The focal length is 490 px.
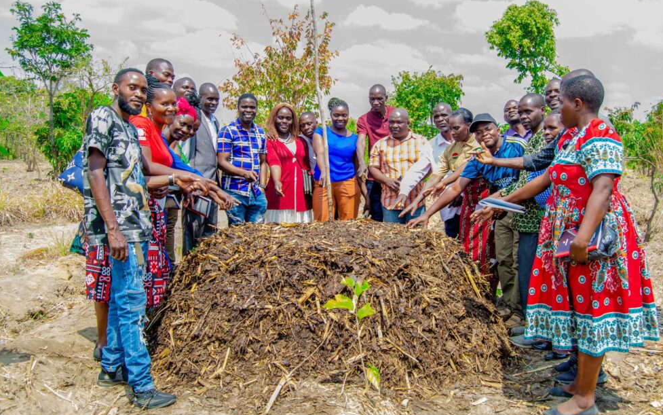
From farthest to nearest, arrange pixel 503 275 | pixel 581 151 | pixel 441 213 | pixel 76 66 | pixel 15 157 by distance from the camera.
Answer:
pixel 15 157 → pixel 76 66 → pixel 441 213 → pixel 503 275 → pixel 581 151

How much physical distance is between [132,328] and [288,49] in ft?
21.0

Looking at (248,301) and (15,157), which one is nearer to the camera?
(248,301)

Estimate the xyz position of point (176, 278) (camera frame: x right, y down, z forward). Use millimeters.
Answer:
(-1236, 567, 3932)

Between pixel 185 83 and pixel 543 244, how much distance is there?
3.93 m

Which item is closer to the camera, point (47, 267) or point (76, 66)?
point (47, 267)

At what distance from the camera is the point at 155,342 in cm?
373

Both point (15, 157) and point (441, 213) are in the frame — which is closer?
point (441, 213)

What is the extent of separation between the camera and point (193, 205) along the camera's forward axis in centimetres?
459

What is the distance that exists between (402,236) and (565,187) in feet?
4.65

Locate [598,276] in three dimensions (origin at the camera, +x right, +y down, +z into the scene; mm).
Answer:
(1488, 385, 2693)

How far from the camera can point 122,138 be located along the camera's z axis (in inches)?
117

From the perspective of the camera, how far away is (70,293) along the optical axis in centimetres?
576

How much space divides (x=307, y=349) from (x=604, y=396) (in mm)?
1942

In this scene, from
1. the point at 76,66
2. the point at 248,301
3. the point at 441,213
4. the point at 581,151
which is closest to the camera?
the point at 581,151

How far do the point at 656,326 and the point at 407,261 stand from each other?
61.9 inches

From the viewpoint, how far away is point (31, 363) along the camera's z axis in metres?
3.32

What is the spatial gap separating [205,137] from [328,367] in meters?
2.93

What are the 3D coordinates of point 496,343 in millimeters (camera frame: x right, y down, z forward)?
(1243, 1023, 3673)

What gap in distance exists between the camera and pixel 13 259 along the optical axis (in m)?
6.99

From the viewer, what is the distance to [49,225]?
8.77 m

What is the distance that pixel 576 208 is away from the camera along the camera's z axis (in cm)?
273

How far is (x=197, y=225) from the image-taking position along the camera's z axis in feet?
15.4
